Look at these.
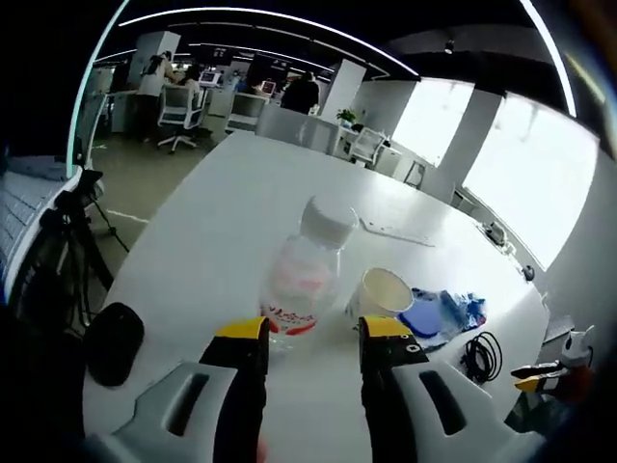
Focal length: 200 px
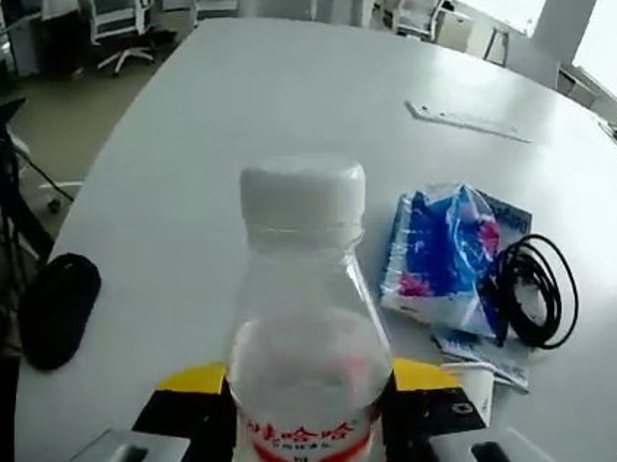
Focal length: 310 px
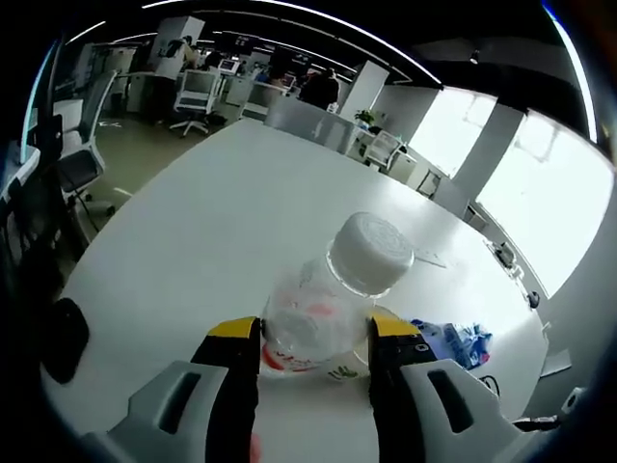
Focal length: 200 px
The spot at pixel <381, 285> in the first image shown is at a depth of 9.5 inches.
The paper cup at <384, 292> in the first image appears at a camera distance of 9.3 inches.
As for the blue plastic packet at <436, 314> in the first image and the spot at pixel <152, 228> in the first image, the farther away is the blue plastic packet at <436, 314> in the first image.
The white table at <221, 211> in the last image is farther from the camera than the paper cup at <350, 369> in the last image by 6.2 inches.
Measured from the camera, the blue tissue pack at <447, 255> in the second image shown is 8.5 inches away.
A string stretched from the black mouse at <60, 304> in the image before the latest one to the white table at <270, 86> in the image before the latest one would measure 16.3 inches.
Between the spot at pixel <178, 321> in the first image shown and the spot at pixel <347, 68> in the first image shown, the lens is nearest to the spot at pixel <178, 321> in the first image shown.
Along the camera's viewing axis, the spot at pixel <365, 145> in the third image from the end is 124.0 inches out.
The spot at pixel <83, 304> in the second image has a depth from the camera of 7.2 inches.
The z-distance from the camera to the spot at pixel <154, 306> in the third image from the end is 6.8 inches.
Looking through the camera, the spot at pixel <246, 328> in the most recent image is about 3.6 inches away.
